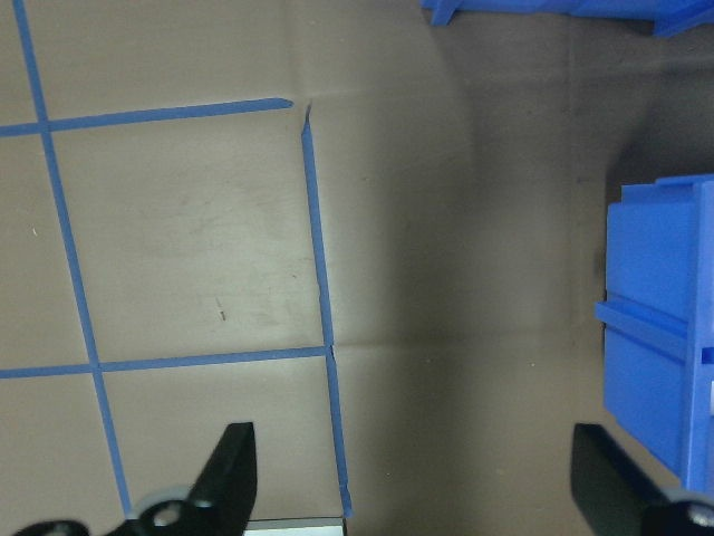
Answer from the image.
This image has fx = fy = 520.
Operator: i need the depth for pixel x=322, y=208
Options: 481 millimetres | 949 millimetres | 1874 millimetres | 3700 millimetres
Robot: 481 millimetres
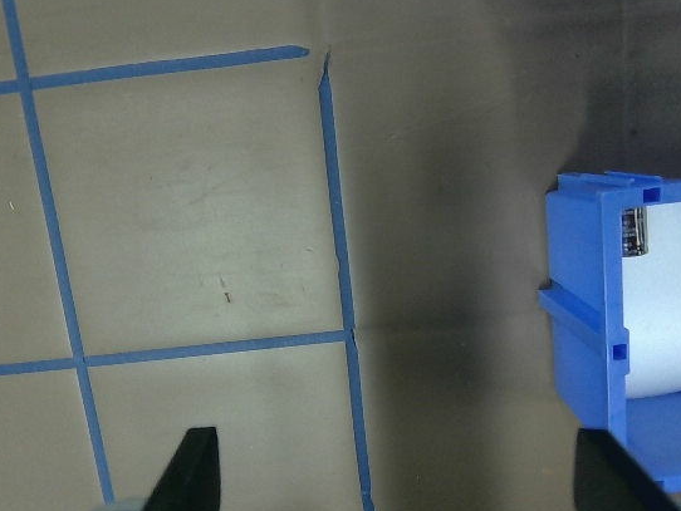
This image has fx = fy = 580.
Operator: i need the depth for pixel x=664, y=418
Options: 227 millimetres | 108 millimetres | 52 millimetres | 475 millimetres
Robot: 475 millimetres
